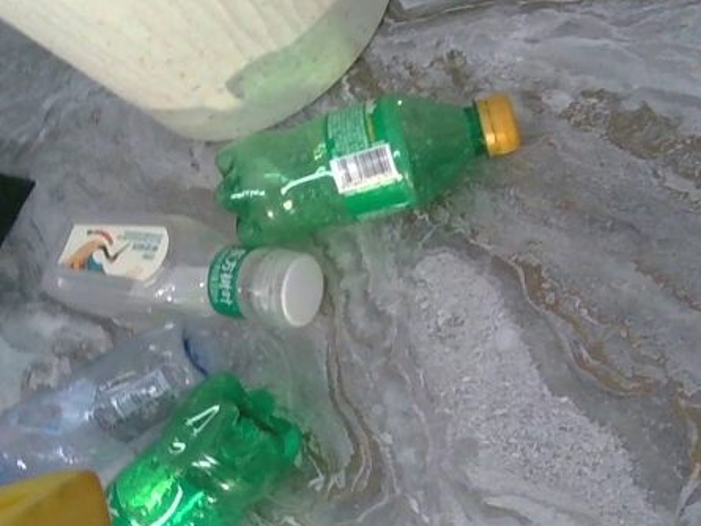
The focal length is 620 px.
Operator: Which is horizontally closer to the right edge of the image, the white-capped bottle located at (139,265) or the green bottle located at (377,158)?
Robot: the green bottle
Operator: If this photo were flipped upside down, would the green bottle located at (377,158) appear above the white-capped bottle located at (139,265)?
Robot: no
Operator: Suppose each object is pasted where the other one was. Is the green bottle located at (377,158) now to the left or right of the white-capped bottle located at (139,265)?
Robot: left
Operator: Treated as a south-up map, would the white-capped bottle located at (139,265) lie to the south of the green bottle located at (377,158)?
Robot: no
